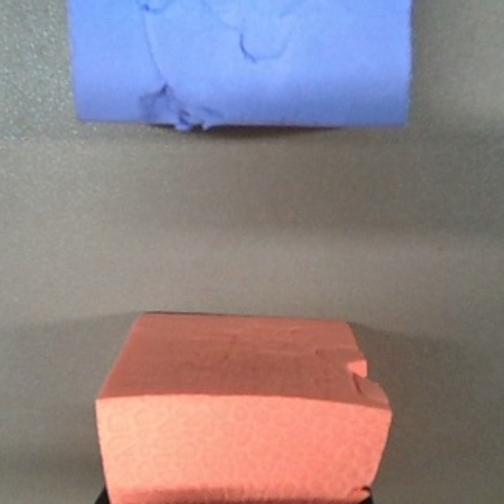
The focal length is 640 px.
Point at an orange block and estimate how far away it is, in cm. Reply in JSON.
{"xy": [243, 425], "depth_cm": 12.8}
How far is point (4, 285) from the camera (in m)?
0.183
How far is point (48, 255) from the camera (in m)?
0.181
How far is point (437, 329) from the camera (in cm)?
18.9
